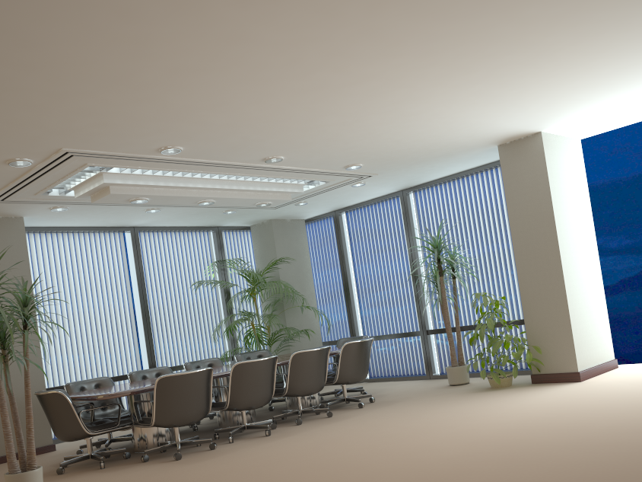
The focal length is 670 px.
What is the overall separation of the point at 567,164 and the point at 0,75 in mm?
6597

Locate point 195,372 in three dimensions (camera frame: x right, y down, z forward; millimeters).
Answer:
(-1257, 1313, 6618)

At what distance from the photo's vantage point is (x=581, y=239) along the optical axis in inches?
335

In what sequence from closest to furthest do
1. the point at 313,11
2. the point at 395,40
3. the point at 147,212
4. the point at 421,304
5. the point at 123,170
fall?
the point at 313,11, the point at 395,40, the point at 123,170, the point at 147,212, the point at 421,304

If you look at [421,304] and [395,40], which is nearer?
[395,40]

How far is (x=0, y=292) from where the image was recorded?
330 inches

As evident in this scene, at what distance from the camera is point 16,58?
14.1 ft

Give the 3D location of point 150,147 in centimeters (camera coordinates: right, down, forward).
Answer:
(-164, -89, 657)

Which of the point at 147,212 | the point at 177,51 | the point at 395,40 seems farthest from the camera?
the point at 147,212

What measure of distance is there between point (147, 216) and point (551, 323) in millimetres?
5829

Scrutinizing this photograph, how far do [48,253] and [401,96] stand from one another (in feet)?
19.9

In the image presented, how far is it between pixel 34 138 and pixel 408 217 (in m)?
6.22

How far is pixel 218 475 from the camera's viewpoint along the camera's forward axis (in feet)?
18.0

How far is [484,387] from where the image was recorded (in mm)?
8547

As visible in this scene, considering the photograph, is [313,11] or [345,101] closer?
[313,11]

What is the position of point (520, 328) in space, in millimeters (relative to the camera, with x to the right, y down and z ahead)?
(2856, 1250, 9493)

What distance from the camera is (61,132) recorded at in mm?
5778

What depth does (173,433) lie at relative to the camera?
7404mm

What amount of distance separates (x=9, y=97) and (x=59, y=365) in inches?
219

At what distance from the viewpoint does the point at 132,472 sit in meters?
6.17

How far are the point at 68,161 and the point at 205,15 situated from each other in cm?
307

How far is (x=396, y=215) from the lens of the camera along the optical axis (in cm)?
1108

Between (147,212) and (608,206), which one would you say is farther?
(608,206)
